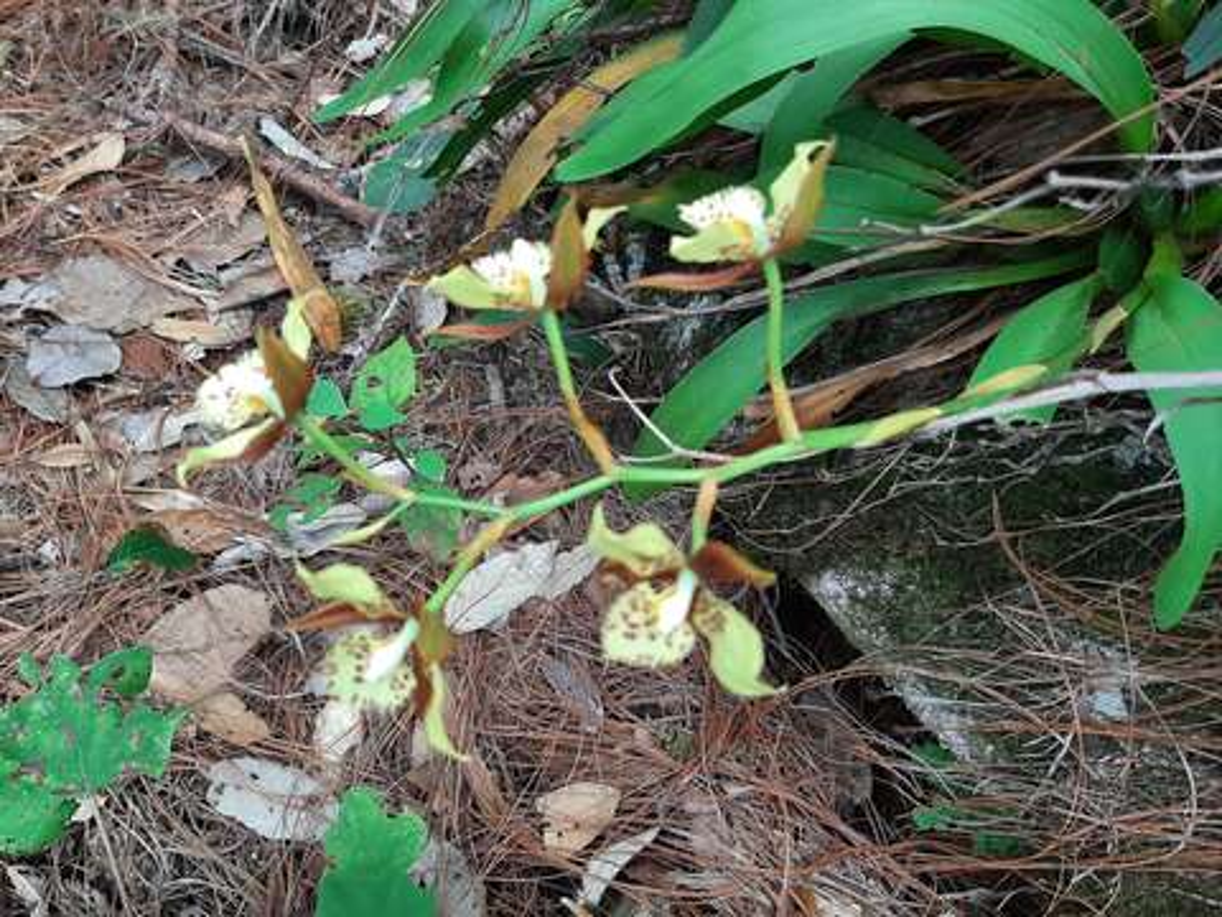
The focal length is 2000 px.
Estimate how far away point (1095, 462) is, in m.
0.647
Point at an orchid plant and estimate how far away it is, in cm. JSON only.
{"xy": [630, 556], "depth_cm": 46.7}
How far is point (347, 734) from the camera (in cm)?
69.7
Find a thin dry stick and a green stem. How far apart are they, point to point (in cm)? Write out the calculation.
Thin dry stick: at (276, 171), depth ~ 88.4 cm
Green stem: at (380, 482), depth ~ 49.7 cm
Difference in the image plane ~ 16.1 cm
Depth difference = 88.4 - 49.7 = 38.7 cm
Distance = sqrt(difference in the image plane**2 + depth difference**2) = sqrt(16.1**2 + 38.7**2) = 41.9 cm
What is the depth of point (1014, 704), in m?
0.654
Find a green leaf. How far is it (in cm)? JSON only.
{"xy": [803, 329], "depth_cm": 64.6}
